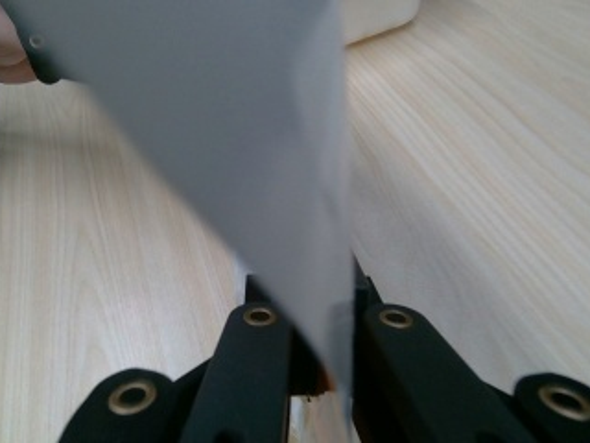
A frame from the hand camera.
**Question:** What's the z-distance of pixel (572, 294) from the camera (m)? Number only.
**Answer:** 0.21

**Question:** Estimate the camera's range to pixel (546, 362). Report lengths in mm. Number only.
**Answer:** 189

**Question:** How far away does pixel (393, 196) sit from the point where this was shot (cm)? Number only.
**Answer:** 25

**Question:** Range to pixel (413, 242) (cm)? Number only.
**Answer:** 23

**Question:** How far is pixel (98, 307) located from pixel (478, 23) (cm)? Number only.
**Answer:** 36

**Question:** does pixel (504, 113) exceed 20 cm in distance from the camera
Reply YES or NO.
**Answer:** YES

